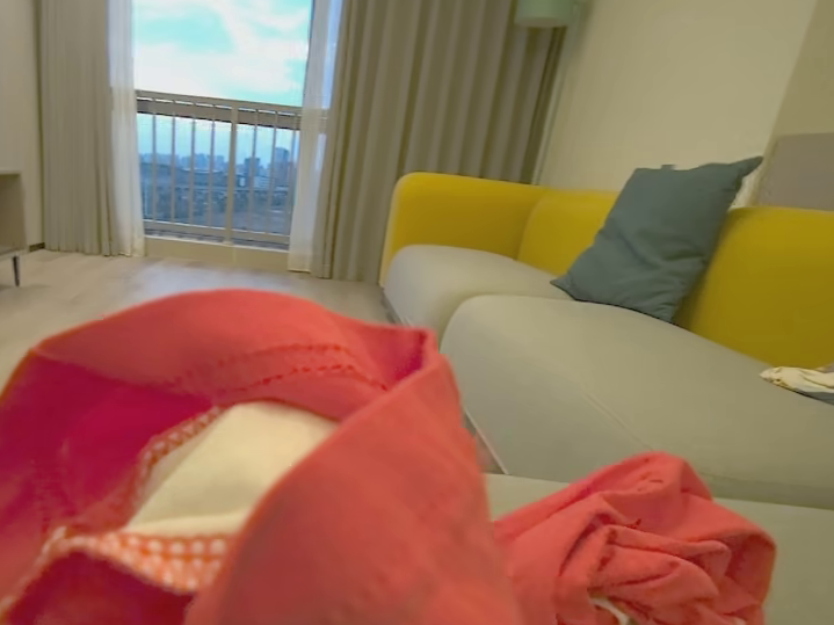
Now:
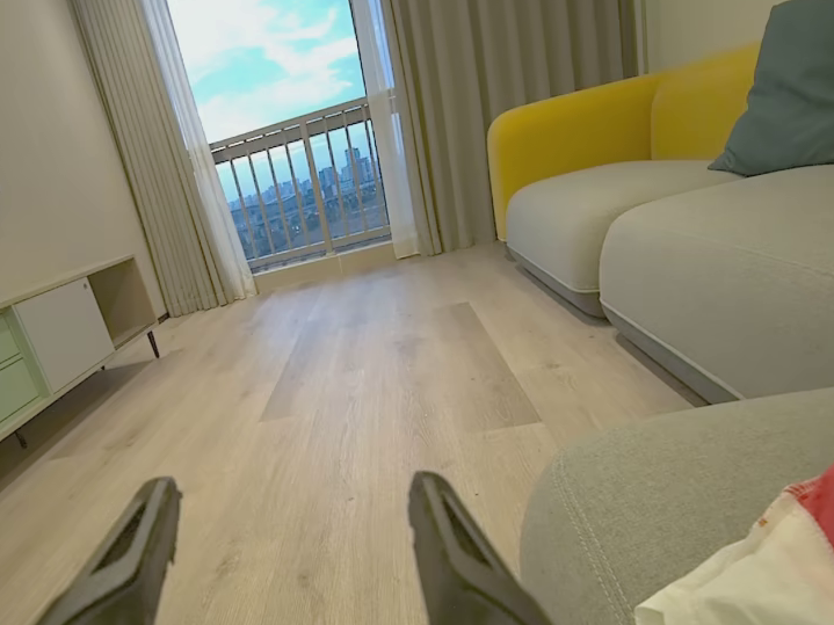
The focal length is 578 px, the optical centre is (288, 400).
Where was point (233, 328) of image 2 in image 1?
[108, 282]
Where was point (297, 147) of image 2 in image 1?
[224, 128]
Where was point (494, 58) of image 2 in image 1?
[423, 119]
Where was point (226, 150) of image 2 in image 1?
[152, 102]
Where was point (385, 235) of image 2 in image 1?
[283, 244]
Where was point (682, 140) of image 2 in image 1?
[543, 251]
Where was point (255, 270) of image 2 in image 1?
[149, 232]
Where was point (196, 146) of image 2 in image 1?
[122, 86]
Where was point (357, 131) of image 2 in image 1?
[286, 136]
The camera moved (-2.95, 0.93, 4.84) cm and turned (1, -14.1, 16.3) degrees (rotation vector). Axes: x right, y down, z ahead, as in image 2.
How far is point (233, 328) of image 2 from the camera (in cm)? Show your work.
In image 1: (108, 282)
Lens distortion: small
Corrected for the turn = (108, 282) rotated by (-1, 14.1, -16.3) degrees = (231, 331)
Disparity in y = 331 - 328 = 3 px, too small to triangulate
Estimated depth ≈ 302.0 cm
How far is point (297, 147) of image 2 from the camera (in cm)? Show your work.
In image 1: (224, 128)
Lens distortion: small
Corrected for the turn = (224, 128) rotated by (-1, 14.1, -16.3) degrees = (294, 152)
Disparity in y = 152 - 147 = 5 px, too small to triangulate
Estimated depth ≈ 364.5 cm
